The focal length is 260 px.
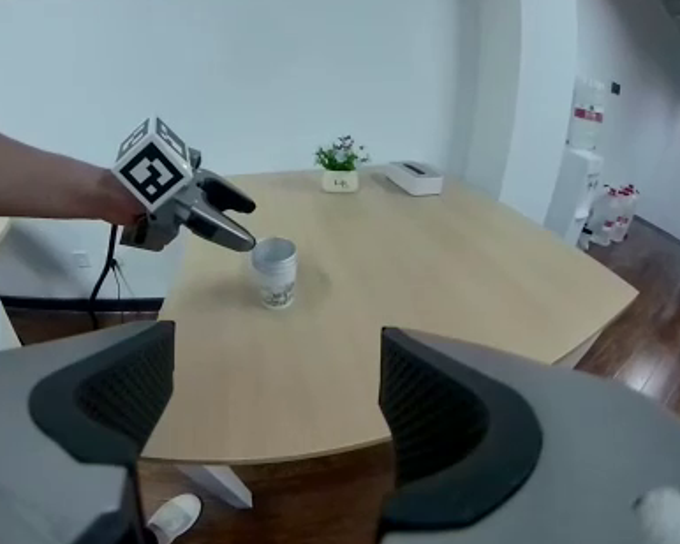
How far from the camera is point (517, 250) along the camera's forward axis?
0.679 metres

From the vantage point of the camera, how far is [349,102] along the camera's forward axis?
936 mm

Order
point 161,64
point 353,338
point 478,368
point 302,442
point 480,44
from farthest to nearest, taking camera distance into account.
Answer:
1. point 480,44
2. point 161,64
3. point 353,338
4. point 302,442
5. point 478,368

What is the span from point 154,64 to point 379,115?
0.937 m

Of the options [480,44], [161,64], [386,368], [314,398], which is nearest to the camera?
[386,368]

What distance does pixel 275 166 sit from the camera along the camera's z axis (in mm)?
998

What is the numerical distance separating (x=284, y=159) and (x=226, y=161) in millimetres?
241

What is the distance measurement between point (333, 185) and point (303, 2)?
706 mm

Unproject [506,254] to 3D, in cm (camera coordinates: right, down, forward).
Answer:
(42.4, -2.7, 66.6)

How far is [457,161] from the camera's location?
4.182ft

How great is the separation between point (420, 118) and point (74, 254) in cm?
183.0

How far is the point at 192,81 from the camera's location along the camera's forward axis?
691mm

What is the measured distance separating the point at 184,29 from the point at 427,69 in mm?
1015

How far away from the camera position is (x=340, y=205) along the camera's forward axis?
2.702 feet

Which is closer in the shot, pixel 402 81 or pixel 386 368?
pixel 386 368

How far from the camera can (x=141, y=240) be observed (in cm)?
27.0

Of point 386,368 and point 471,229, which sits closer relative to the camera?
point 386,368

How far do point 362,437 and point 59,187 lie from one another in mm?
455

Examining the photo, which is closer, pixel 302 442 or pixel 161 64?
pixel 302 442

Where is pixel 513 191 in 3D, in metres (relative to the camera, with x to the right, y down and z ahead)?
(0.843, -0.334, 1.185)

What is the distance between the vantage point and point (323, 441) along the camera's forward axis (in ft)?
1.014

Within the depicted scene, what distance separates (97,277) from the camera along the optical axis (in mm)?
1065

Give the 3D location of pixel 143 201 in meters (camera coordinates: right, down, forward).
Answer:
(-0.207, -0.066, 0.225)
